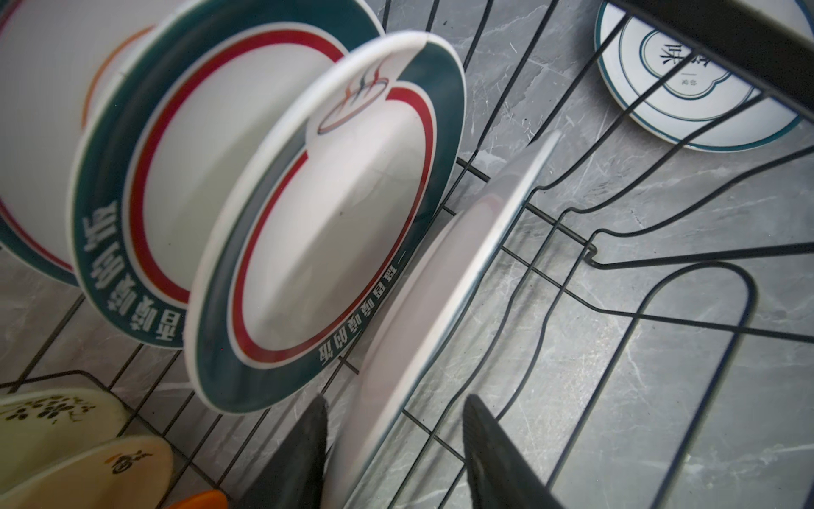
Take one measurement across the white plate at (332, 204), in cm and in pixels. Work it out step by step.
Actual size: about 14.2 cm
Edges: (211, 406), (434, 35)
Size in the image = sqrt((434 - 211)^2 + (406 - 35)^2) = 433 px
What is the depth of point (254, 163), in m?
0.067
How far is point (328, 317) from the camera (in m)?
0.179
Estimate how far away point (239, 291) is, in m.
0.096
